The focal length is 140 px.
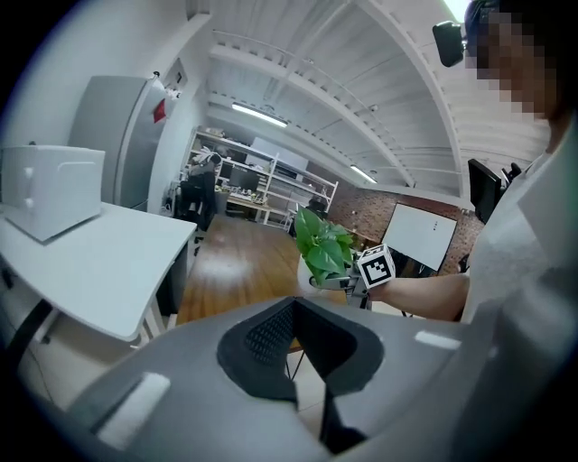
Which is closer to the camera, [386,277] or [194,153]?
[386,277]

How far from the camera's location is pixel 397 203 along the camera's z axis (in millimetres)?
2244

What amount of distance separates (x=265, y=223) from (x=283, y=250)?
1.696 m

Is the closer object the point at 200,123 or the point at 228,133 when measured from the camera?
the point at 200,123

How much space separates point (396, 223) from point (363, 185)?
111.94 inches

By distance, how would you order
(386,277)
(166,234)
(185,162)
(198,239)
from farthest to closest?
(185,162)
(198,239)
(166,234)
(386,277)

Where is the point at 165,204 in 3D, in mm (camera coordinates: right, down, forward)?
(-2292, -493, 1938)

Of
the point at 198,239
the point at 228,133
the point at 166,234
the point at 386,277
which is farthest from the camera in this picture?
the point at 228,133

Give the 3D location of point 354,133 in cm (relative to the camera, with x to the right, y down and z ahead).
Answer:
(134.2, -210.6, 243.1)

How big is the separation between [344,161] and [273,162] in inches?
85.53

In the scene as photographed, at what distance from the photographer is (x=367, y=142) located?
8.243 feet

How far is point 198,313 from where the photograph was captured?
9.11 inches

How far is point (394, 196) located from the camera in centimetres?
354.4

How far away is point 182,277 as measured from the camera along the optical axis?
2.606 ft

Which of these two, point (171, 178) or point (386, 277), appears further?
point (171, 178)

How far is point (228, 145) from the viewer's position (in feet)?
8.792

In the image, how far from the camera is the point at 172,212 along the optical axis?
204.8cm

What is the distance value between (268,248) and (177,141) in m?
2.659

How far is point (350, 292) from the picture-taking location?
0.922 ft

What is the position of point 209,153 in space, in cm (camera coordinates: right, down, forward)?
(-89.1, -83.6, 122.2)

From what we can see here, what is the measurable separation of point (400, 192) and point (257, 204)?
4.000m

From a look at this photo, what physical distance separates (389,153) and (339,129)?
1226 mm

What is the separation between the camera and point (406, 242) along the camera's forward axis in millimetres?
2009
